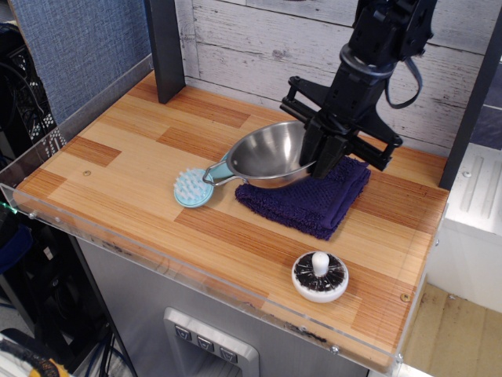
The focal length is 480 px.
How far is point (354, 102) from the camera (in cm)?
35.2
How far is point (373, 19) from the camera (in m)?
0.32
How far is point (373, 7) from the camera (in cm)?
31.9
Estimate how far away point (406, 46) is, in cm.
31.8
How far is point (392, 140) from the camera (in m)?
0.36
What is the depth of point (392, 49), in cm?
32.6
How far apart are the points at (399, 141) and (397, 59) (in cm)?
6.3
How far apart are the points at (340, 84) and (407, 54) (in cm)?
5.1
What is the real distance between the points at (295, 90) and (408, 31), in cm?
10.7
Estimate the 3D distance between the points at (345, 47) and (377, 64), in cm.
3.0
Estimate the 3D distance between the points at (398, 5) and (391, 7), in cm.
1.1
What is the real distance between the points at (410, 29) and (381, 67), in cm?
3.5
